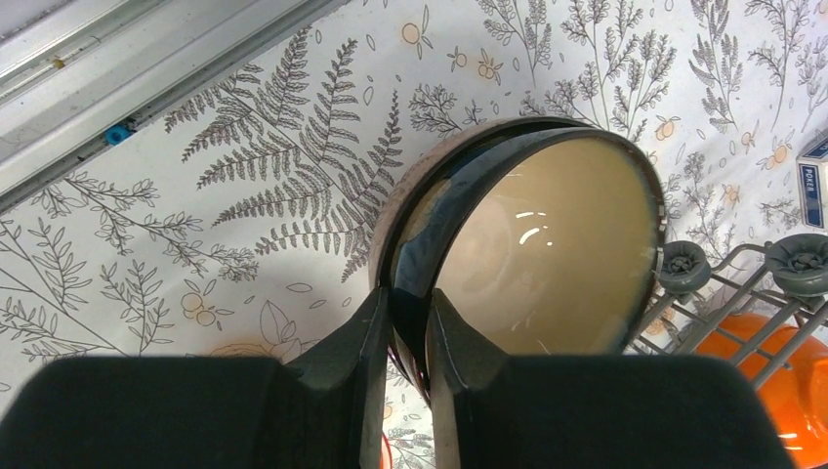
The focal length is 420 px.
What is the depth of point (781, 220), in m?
0.323
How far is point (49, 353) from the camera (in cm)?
18.2
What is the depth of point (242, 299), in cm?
20.3
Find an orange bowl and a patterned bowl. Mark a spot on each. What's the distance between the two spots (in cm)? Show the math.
Orange bowl: pixel (795, 390), depth: about 27.4 cm
Patterned bowl: pixel (533, 191), depth: about 17.1 cm
Difference across the image: about 23.5 cm
Depth difference = 27.4 - 17.1 = 10.3 cm
Straight-line distance = sqrt(difference across the image^2 + depth difference^2) = sqrt(23.5^2 + 10.3^2) = 25.7 cm
